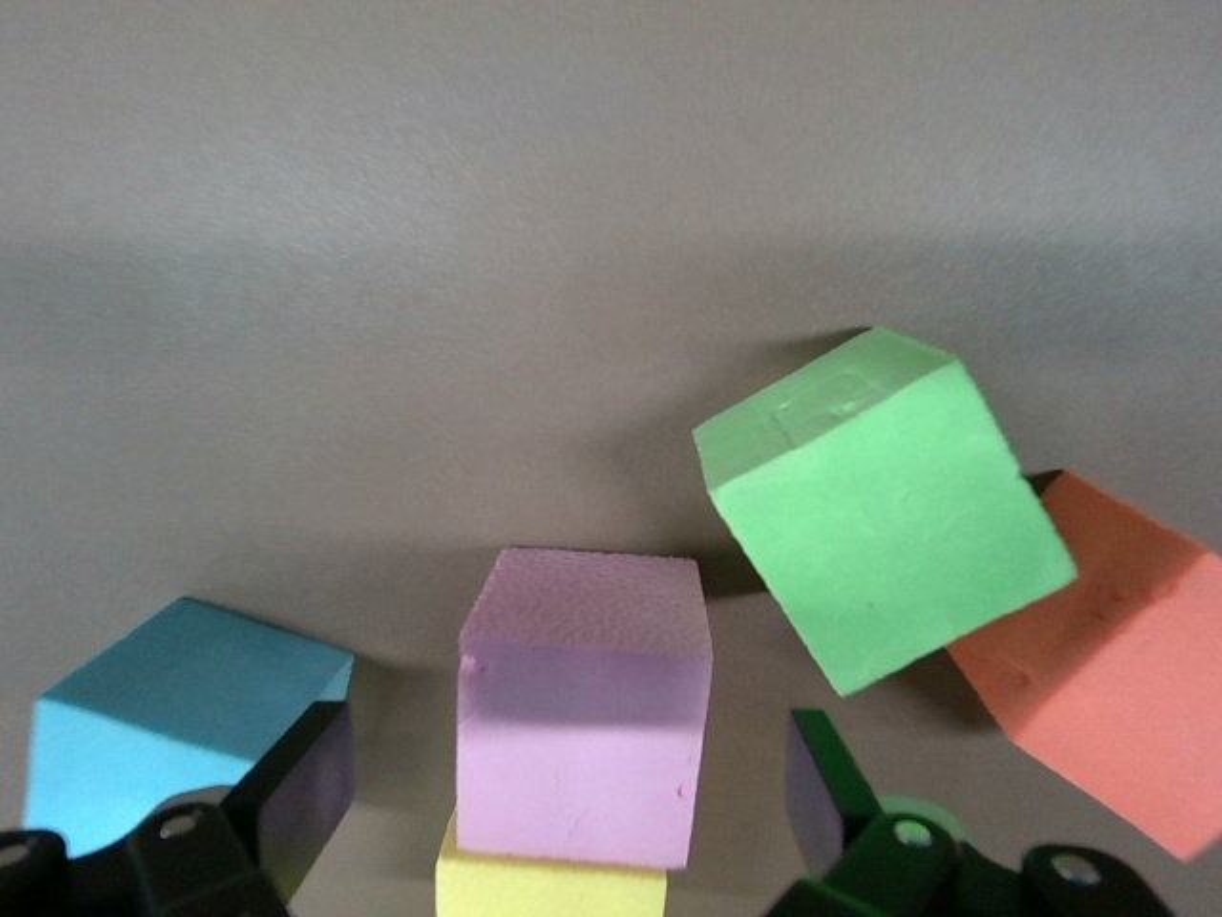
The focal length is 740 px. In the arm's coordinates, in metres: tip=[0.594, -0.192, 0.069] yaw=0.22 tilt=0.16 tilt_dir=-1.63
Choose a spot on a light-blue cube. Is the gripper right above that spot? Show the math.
Light-blue cube: pixel (167, 715)
Going straight down, the gripper lands at: (575, 716)
Gap right in the picture ≈ -0.109 m
Gap up in the picture ≈ -0.008 m
Picture right, in the arm's axes = (cos(yaw), sin(yaw)) = (cos(0.22), sin(0.22)) = (0.976, 0.218)
Picture up, in the arm's axes = (-sin(yaw), cos(yaw)) = (-0.218, 0.976)
Move = gap right × picture right + gap up × picture up = -0.109 × (0.976, 0.218) + (-0.008) × (-0.218, 0.976) = (-0.105, -0.032) m
New position = tip + move = (0.594, -0.192) + (-0.105, -0.032) = (0.489, -0.224) m
Length of the move = √((-0.105)² + (-0.032)²) = 0.110 m
Lined up (within 0.02 m)? 0.110 ≥ 0.02, so no
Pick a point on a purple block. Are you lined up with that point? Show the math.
Purple block: pixel (587, 648)
Going straight down, the gripper lands at: (575, 716)
Gap right in the picture ≈ 0.003 m
Gap up in the picture ≈ 0.018 m
Picture right, in the arm's axes = (cos(yaw), sin(yaw)) = (cos(0.22), sin(0.22)) = (0.976, 0.218)
Picture up, in the arm's axes = (-sin(yaw), cos(yaw)) = (-0.218, 0.976)
Move = gap right × picture right + gap up × picture up = 0.003 × (0.976, 0.218) + 0.018 × (-0.218, 0.976) = (-0.001, 0.018) m
New position = tip + move = (0.594, -0.192) + (-0.001, 0.018) = (0.593, -0.174) m
Length of the move = √((-0.001)² + 0.018²) = 0.018 m
Lined up (within 0.02 m)? 0.018 < 0.02, so yes
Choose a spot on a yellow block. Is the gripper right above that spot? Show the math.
Yellow block: pixel (478, 887)
Going straight down, the gripper lands at: (575, 716)
Gap right in the picture ≈ -0.028 m
Gap up in the picture ≈ -0.050 m
Picture right, in the arm's axes = (cos(yaw), sin(yaw)) = (cos(0.22), sin(0.22)) = (0.976, 0.218)
Picture up, in the arm's axes = (-sin(yaw), cos(yaw)) = (-0.218, 0.976)
Move = gap right × picture right + gap up × picture up = -0.028 × (0.976, 0.218) + (-0.050) × (-0.218, 0.976) = (-0.016, -0.055) m
New position = tip + move = (0.594, -0.192) + (-0.016, -0.055) = (0.578, -0.247) m
Length of the move = √((-0.016)² + (-0.055)²) = 0.057 m
Lined up (within 0.02 m)? 0.057 ≥ 0.02, so no
